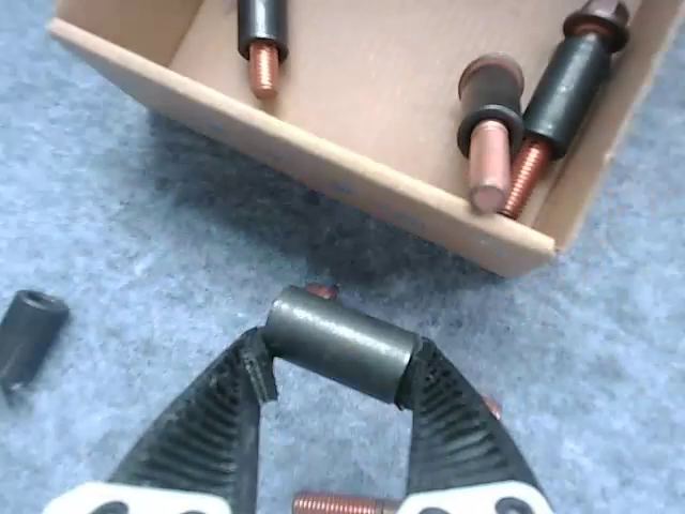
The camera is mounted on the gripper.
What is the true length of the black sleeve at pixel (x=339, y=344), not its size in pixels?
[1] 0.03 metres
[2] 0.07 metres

1

